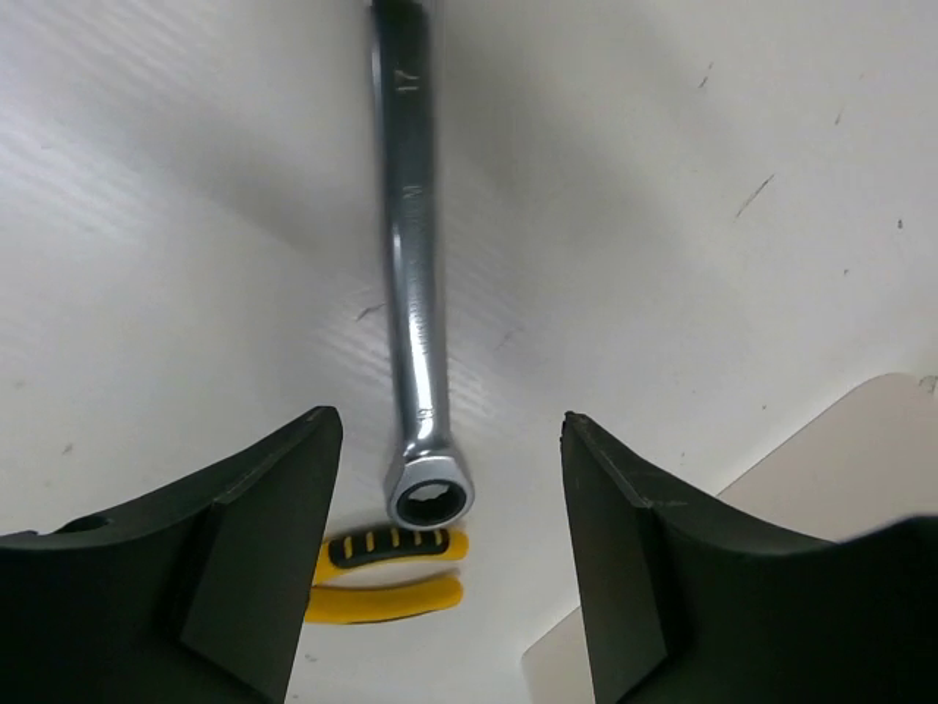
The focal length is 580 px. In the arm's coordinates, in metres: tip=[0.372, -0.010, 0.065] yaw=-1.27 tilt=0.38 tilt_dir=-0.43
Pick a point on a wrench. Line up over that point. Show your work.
Wrench: pixel (411, 294)
Where the gripper would land: (414, 328)
Offset right in the image ≈ -0.001 m
Offset up in the image ≈ 0.012 m
Image right, in the arm's axes = (cos(yaw), sin(yaw)) = (cos(-1.27), sin(-1.27)) = (0.296, -0.955)
Image up, in the arm's axes = (-sin(yaw), cos(yaw)) = (0.955, 0.296)
Move = offset right * image right + offset up * image up = -0.001 * (0.296, -0.955) + 0.012 * (0.955, 0.296) = (0.011, 0.005) m
New position = tip + move = (0.372, -0.010) + (0.011, 0.005) = (0.383, -0.005) m
Length of the move = sqrt(0.011^2 + 0.005^2) = 0.012 m
Already lined up (within 0.02 m)? 0.012 < 0.02, so yes
